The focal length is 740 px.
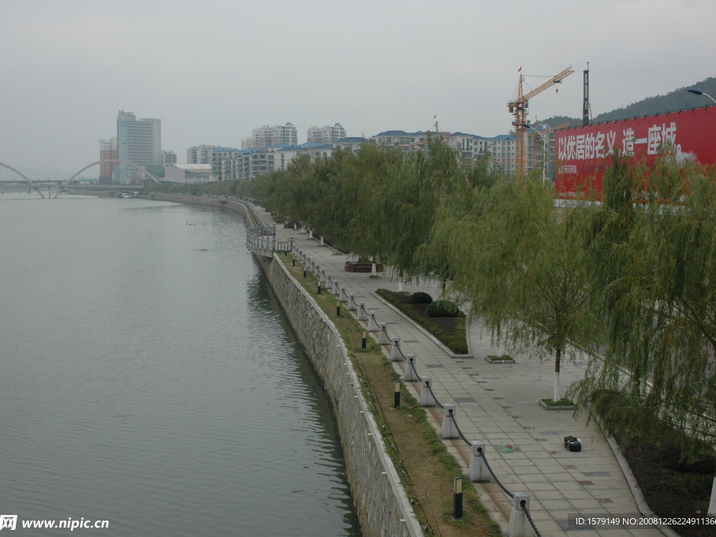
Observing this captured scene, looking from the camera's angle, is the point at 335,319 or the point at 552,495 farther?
the point at 335,319

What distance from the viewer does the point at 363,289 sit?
1328 inches

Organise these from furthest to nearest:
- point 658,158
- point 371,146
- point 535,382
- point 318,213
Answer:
point 318,213
point 371,146
point 535,382
point 658,158

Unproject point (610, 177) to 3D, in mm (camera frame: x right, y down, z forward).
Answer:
(3836, -1377, 11227)

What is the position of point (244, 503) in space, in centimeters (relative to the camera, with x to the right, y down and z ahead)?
(-241, 501, 1564)

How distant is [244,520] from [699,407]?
29.9ft

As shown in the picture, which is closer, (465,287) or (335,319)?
(465,287)

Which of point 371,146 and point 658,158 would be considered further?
point 371,146

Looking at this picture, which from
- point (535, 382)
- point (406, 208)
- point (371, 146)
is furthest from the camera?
point (371, 146)

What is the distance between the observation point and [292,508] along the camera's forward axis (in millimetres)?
15496

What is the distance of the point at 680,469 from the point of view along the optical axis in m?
11.8

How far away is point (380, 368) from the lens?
19215 millimetres

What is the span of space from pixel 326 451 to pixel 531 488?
791cm

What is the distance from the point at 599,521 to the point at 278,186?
218 feet

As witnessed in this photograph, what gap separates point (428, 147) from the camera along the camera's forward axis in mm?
30614

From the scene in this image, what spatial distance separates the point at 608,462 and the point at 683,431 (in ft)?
9.60

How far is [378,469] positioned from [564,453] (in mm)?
3448

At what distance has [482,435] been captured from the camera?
47.0 ft

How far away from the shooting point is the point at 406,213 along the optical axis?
1133 inches

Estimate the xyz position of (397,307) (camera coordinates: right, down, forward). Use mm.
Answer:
(1534, 1489, 28388)

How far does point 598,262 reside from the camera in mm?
10973

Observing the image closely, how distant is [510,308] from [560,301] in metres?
1.14

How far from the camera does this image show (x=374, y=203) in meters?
30.6
